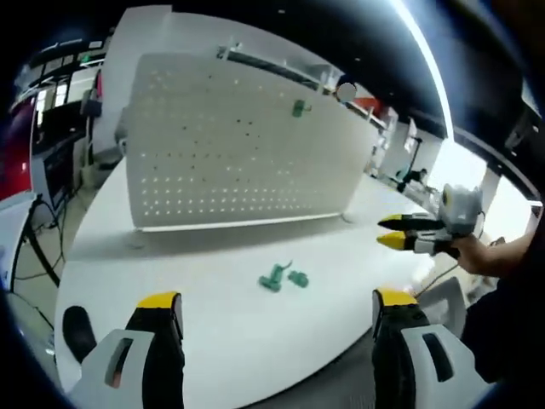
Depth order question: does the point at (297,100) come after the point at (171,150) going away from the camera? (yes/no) Yes
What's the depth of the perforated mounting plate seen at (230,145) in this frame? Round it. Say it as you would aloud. Thirty-four centimetres
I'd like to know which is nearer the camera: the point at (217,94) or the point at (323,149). The point at (217,94)
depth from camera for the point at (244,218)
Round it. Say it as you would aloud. Forty-six centimetres
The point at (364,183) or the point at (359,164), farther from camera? The point at (364,183)
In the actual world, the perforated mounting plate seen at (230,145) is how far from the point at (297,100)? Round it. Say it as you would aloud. Eighteen centimetres
